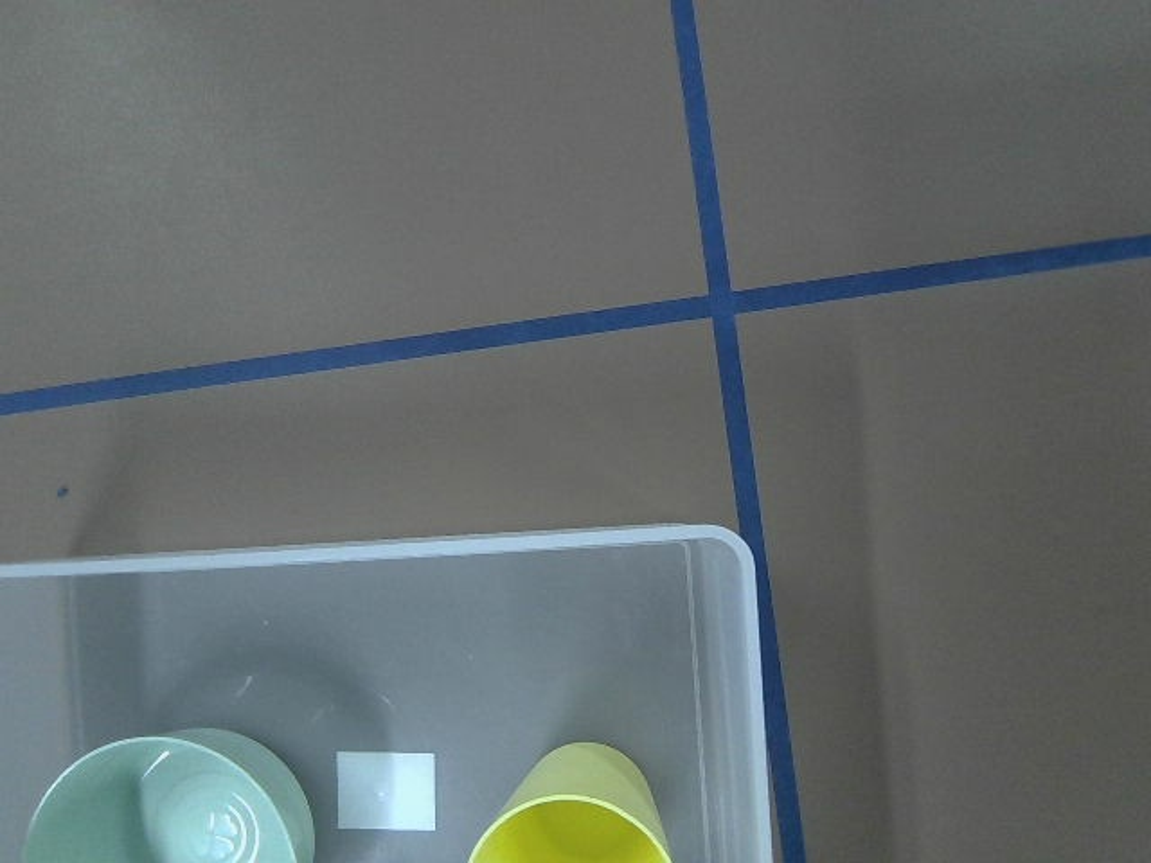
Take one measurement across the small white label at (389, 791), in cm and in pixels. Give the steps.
Actual size ≈ 4.6 cm
Edges: (337, 791), (436, 791)
Size in the image = 436 - 337 = 99 px
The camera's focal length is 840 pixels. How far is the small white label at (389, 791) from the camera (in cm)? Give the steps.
Distance from the camera = focal length * actual size / size in the image = 840 * 4.6 / 99 = 39.0 cm
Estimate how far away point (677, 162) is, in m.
0.366
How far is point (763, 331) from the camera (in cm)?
36.4
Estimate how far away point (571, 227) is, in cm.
37.0
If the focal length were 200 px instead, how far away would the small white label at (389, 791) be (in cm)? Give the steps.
Distance from the camera = focal length * actual size / size in the image = 200 * 4.6 / 99 = 9.3 cm
